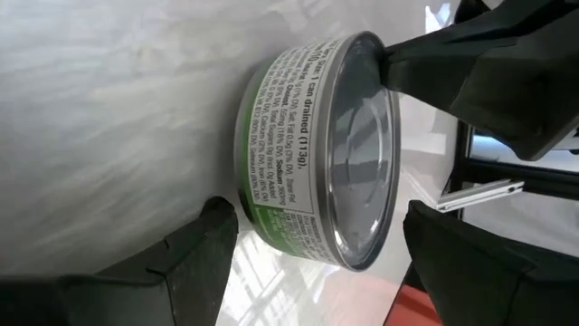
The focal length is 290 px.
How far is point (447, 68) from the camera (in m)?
0.113
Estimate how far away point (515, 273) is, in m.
0.059
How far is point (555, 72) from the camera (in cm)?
10.0
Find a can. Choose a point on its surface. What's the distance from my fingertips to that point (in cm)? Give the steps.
Where the fingertips would meet: pixel (319, 217), depth ≈ 11.0 cm
Can: pixel (318, 126), depth ≈ 8.6 cm
Forward = object depth − fingertip depth = 8.6 − 11.0 = -2.4 cm
Right of the fingertips ≈ -0.2 cm
Down from the fingertips ≈ -3.1 cm
Total distance = √(forward² + right² + down²) = √((-2.4)² + (-0.2)² + (-3.1)²) = 3.9 cm
